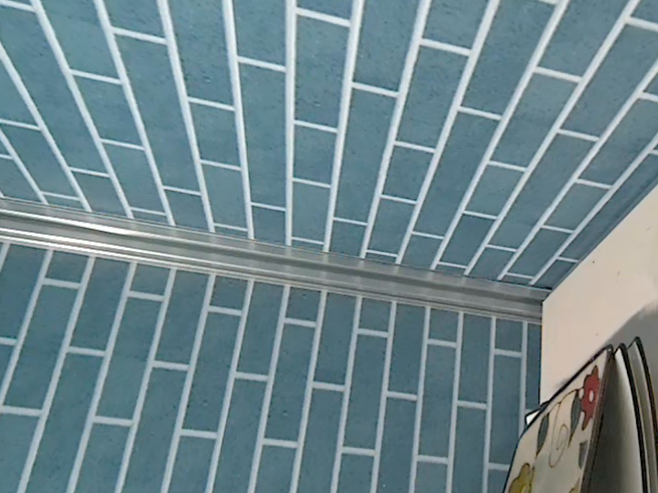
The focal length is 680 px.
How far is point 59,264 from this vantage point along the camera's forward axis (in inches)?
32.17

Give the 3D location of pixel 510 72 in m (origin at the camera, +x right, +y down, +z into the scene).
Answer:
(0.134, -0.116, 0.479)

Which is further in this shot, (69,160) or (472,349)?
(472,349)

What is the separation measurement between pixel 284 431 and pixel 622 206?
0.417 m

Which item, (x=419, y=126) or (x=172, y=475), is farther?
(x=172, y=475)

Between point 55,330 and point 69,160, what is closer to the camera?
point 69,160

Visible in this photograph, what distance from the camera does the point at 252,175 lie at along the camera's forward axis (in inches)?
26.71

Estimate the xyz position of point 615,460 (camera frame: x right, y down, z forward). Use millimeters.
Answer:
(208, 147, 455)

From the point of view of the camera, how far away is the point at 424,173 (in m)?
0.617

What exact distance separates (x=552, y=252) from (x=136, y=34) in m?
0.438

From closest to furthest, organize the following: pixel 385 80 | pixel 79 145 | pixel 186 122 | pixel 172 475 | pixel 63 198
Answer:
pixel 385 80, pixel 186 122, pixel 79 145, pixel 172 475, pixel 63 198

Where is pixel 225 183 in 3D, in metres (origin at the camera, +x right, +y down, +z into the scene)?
(-0.090, -0.054, 0.704)

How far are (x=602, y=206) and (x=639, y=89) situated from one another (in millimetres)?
167

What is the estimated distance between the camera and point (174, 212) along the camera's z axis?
2.553ft

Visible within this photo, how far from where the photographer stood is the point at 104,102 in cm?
61.3

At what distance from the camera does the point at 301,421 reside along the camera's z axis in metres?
0.757

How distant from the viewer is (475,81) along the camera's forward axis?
49.6 centimetres

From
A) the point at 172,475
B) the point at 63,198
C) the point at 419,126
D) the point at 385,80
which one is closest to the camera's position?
the point at 385,80

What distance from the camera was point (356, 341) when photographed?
79.4 cm

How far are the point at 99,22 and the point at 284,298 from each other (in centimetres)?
36.5

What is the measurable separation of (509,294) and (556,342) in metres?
0.114

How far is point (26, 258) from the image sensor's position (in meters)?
0.819

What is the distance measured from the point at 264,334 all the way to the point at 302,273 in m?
0.077
